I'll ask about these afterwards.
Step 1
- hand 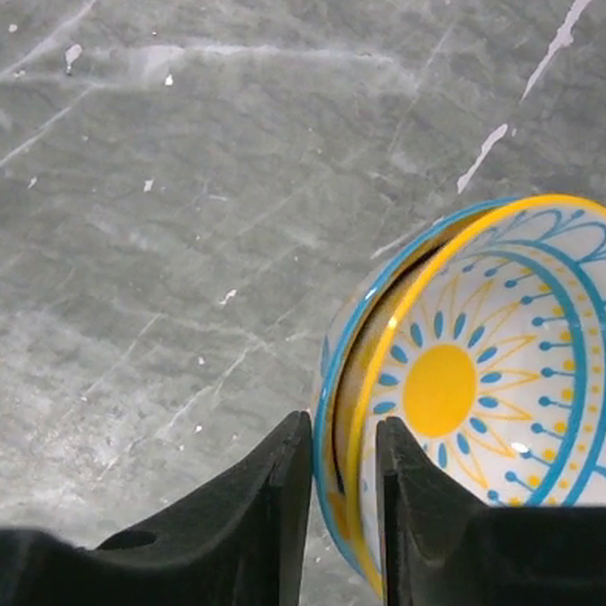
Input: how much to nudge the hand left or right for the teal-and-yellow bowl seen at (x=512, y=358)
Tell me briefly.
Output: Roughly 2 inches right for the teal-and-yellow bowl seen at (x=512, y=358).
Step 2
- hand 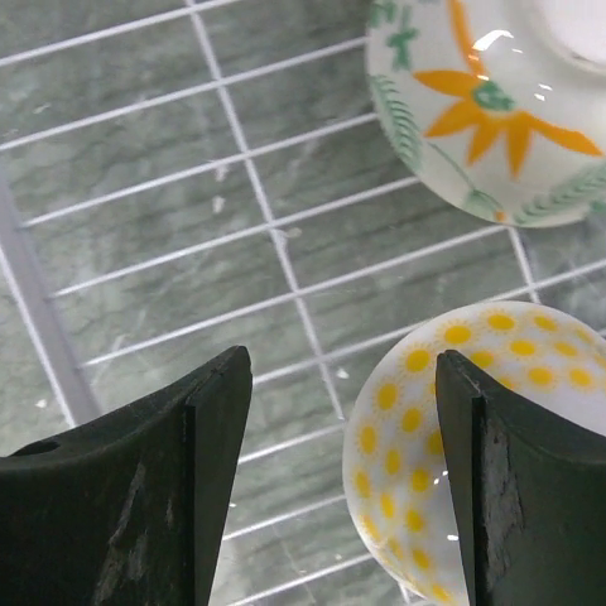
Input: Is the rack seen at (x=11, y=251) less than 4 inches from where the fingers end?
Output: no
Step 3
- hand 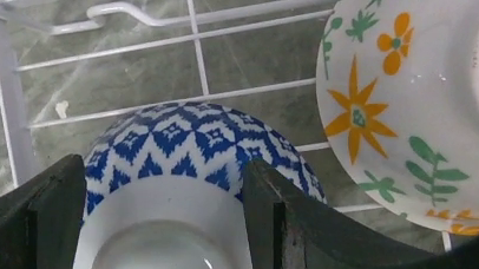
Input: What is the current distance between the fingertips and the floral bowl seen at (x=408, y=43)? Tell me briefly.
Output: 3 inches in a straight line.
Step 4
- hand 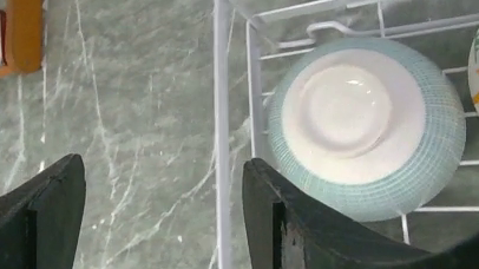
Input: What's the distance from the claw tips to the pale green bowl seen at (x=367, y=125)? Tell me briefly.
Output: About 5 inches from the pale green bowl seen at (x=367, y=125).
